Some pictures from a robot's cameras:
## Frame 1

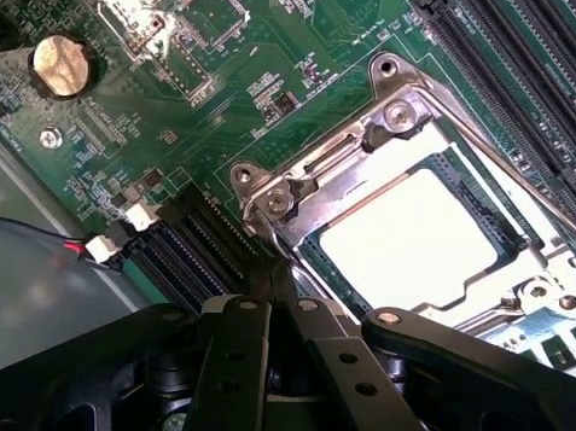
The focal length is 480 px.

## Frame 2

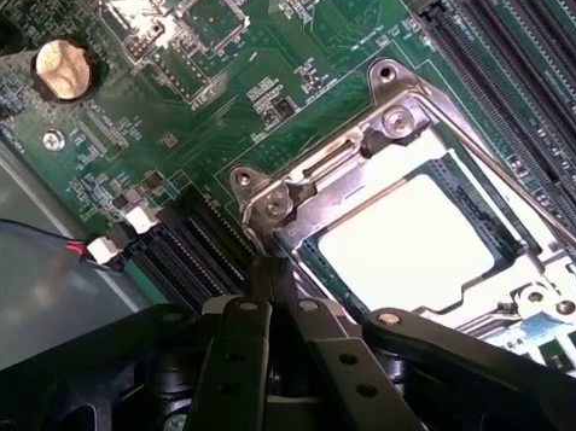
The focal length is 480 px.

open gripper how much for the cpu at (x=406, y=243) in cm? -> roughly 4.3 centimetres
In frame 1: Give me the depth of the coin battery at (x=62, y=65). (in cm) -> roughly 15.6 centimetres
